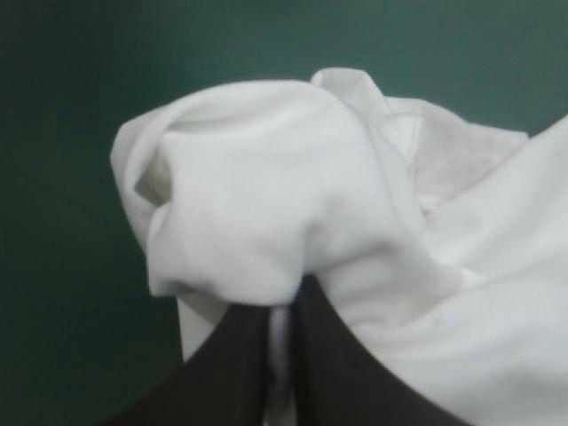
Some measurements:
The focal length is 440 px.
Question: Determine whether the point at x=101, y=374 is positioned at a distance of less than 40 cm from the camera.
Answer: Yep.

